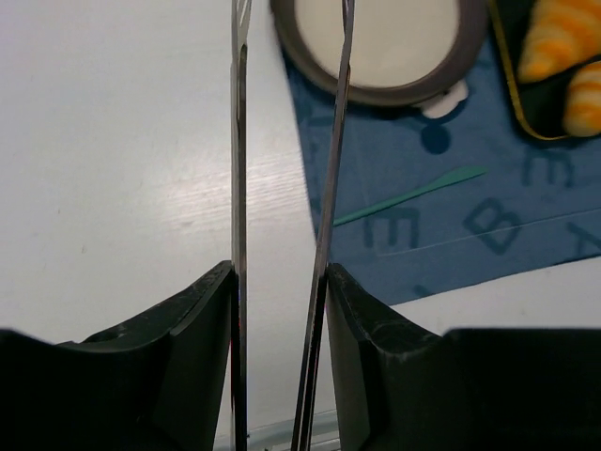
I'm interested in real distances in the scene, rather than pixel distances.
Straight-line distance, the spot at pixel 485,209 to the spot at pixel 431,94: 131 mm.
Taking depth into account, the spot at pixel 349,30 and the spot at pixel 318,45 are 37 mm apart.
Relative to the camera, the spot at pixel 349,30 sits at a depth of 378 mm.
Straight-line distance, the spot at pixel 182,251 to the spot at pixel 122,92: 173 mm.
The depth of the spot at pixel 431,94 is 363 mm.
